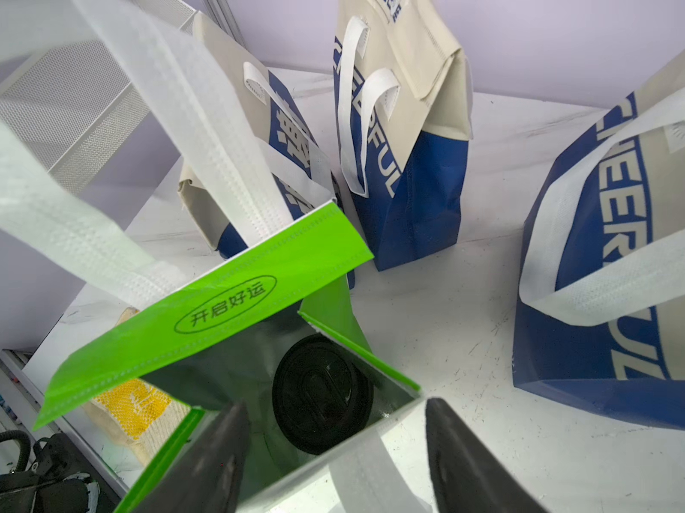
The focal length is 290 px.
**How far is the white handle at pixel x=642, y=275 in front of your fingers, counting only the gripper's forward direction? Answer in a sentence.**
Moving straight along its axis, the tool tip reaches the level of the white handle at pixel x=642, y=275 after 6.7 centimetres.

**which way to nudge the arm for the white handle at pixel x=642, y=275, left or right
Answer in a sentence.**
Measured against the claw, the white handle at pixel x=642, y=275 lies right.

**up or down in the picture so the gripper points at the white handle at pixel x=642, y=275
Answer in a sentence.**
In the camera picture, the vertical way to aim at the white handle at pixel x=642, y=275 is up.

